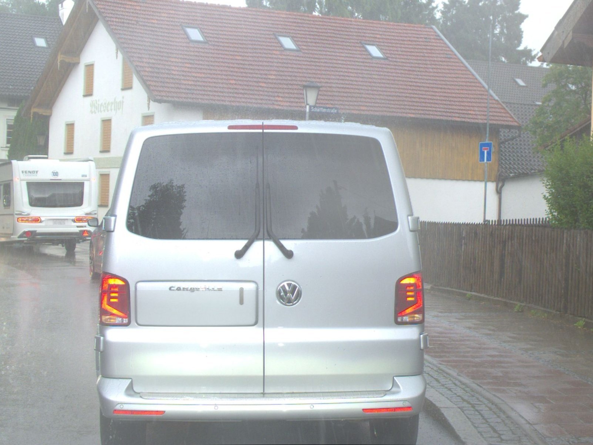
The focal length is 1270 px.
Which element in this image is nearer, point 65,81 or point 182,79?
point 182,79

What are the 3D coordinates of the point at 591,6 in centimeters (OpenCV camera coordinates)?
(462, -335, 1984)

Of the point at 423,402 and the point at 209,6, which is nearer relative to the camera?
the point at 423,402

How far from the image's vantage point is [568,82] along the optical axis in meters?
40.2

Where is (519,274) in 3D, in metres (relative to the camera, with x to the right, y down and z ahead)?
(2.96, 0.68, 16.87)

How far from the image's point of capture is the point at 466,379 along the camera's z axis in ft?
21.8

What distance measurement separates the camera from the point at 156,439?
655 cm

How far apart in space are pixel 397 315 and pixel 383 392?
0.41m

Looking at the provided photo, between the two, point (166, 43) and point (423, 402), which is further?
point (166, 43)

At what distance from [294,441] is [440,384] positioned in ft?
2.65

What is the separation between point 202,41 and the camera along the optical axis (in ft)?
156

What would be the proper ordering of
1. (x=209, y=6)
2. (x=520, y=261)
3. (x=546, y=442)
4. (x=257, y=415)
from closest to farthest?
(x=257, y=415), (x=546, y=442), (x=520, y=261), (x=209, y=6)

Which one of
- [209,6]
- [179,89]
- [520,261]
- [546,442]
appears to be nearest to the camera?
[546,442]

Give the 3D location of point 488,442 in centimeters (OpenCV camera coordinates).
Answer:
(99, 113, 655)

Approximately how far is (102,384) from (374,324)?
1.45 metres

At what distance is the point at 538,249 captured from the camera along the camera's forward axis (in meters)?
16.3

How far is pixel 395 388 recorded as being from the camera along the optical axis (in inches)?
259

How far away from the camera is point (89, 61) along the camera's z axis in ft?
169

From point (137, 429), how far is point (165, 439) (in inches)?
6.1

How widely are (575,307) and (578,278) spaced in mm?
383

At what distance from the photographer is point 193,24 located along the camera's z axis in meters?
48.6

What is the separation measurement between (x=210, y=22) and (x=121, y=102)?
460cm

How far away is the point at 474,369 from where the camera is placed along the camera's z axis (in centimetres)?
664
